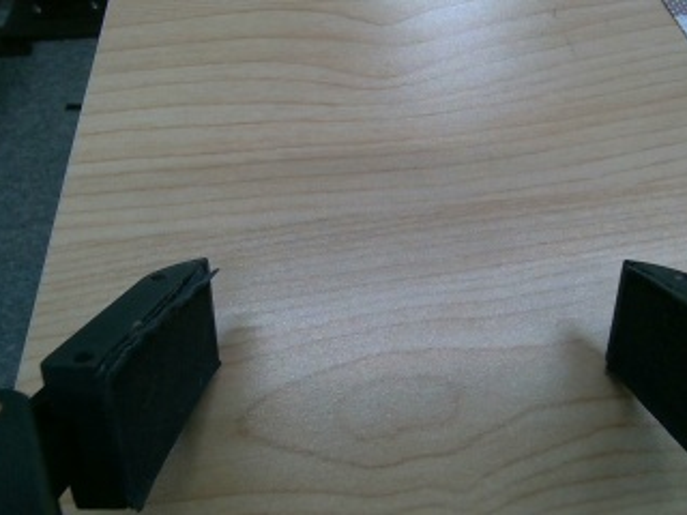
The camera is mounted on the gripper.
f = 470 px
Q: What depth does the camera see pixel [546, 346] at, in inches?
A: About 3.9 in.
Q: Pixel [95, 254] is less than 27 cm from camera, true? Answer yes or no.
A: Yes.
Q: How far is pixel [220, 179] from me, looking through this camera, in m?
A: About 0.125 m.
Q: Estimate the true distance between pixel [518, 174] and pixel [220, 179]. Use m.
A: About 0.079 m.
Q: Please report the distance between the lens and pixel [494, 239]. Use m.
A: About 0.112 m.
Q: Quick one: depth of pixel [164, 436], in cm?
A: About 7.3 cm.
